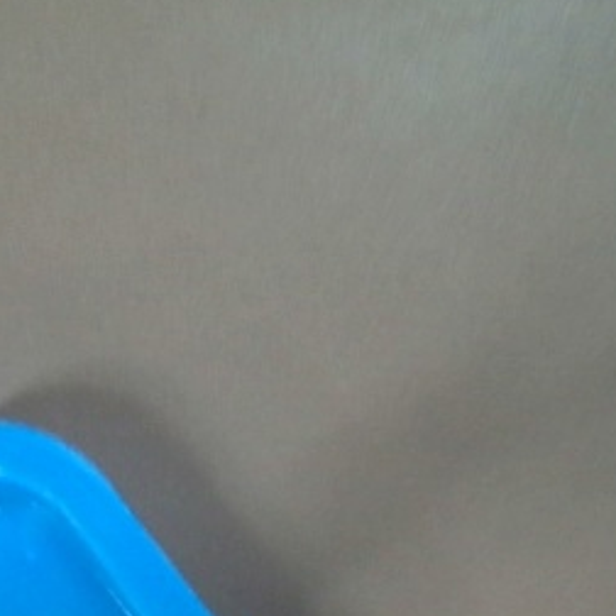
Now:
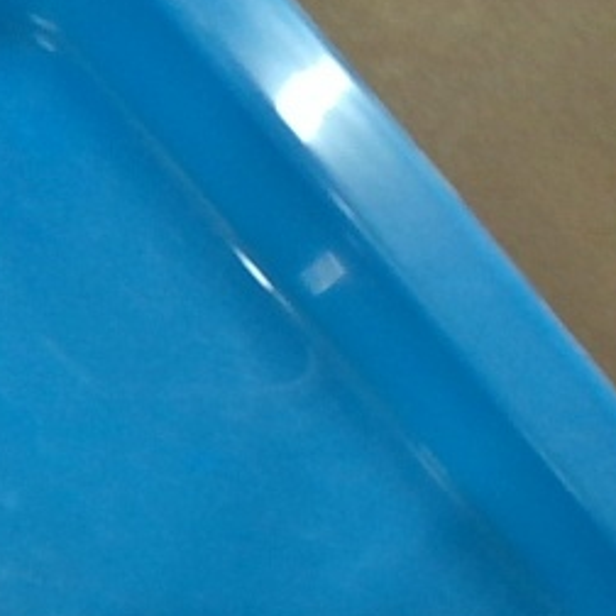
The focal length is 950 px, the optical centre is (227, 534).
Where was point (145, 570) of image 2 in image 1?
out of view
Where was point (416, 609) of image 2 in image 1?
out of view
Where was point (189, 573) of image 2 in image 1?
out of view
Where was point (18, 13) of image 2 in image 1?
[16, 498]
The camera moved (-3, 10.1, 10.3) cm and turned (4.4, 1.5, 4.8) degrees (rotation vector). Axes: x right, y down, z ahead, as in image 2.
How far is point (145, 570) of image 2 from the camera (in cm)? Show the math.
Same point in image 1: out of view, so can't triangulate
Estimated depth ≈ 17.1 cm
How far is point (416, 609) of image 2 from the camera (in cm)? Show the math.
Same point in image 1: out of view, so can't triangulate
Estimated depth ≈ 17.1 cm
